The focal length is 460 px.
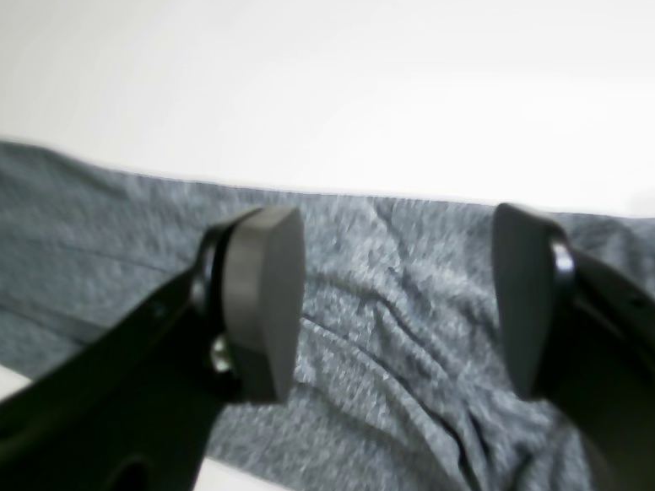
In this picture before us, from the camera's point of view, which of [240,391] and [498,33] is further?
[498,33]

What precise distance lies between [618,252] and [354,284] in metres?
0.146

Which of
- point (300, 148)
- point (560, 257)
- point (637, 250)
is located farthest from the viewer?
point (300, 148)

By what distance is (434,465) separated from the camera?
0.235m

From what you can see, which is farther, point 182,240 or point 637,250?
point 182,240

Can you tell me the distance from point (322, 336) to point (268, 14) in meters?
0.227

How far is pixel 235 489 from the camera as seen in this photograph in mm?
277

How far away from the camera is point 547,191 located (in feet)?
0.795

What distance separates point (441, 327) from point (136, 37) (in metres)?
0.316

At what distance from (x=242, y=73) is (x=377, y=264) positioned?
16.8 centimetres

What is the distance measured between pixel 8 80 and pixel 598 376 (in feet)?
1.616

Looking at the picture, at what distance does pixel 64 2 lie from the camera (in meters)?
0.413

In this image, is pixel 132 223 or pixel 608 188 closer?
pixel 608 188

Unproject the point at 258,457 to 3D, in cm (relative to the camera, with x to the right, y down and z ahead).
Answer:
(-3.8, 12.2, 27.4)

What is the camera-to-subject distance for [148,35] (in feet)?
1.219

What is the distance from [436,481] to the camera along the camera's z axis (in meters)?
0.234

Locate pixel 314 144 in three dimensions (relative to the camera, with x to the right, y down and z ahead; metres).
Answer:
(-0.007, -0.065, 0.301)

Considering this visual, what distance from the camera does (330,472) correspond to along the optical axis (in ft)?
0.837

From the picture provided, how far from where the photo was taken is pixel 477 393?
0.238m

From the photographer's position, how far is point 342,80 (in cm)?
30.3

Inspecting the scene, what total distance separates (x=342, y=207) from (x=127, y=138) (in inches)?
7.02

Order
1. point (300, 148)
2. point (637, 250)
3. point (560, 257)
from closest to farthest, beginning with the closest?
point (560, 257) < point (637, 250) < point (300, 148)

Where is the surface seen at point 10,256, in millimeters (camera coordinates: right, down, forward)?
(-229, 9, 375)
